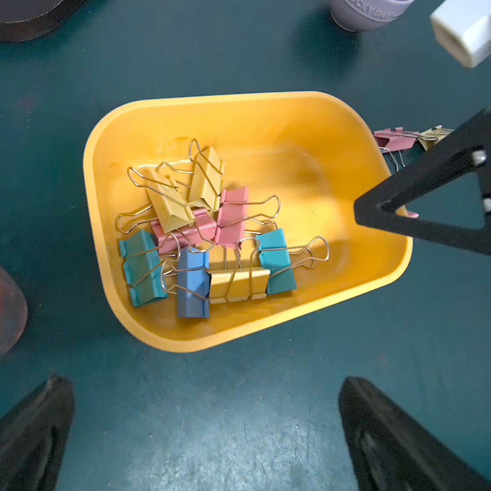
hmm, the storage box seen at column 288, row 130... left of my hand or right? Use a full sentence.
Relative to the gripper, the storage box is on the right.
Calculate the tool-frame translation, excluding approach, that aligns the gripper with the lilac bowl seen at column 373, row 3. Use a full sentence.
The alignment correction needed for the lilac bowl seen at column 373, row 3 in the gripper's frame is 19.8cm right and 16.1cm up.
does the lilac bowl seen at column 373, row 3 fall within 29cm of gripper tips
nope
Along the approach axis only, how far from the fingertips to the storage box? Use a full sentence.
The forward distance from the fingertips along the approach axis to the storage box is 22.7cm.
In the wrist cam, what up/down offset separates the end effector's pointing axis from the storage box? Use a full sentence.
In the gripper frame, the vertical correction needed to align with the storage box is 4.5cm up.
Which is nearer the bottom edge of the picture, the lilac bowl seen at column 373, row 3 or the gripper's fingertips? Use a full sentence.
The gripper's fingertips are closer to the bottom edge than the lilac bowl seen at column 373, row 3.
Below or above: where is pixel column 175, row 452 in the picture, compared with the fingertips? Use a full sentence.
Pixel column 175, row 452 appears below the fingertips in the picture.
